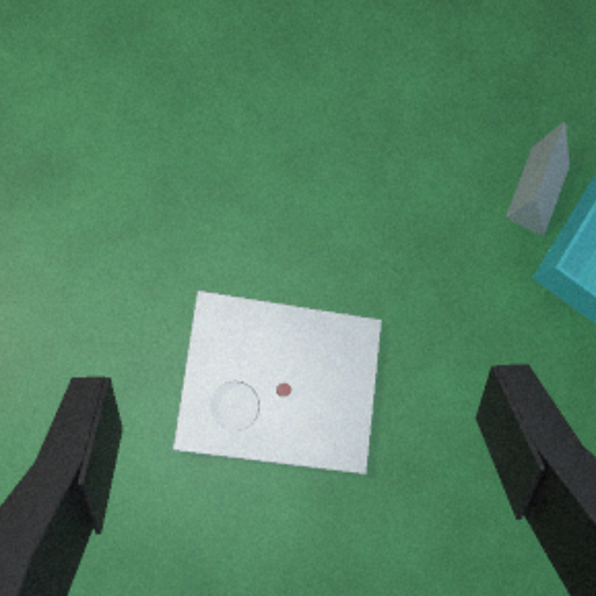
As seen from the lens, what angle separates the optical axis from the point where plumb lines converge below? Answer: 17°
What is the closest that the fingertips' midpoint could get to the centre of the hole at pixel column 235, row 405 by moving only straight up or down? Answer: 0.4 inches
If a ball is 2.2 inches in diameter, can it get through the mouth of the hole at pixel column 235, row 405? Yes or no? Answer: No
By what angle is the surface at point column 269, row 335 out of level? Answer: 0°
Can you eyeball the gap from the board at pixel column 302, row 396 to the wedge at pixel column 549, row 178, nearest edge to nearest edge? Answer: 5.6 inches
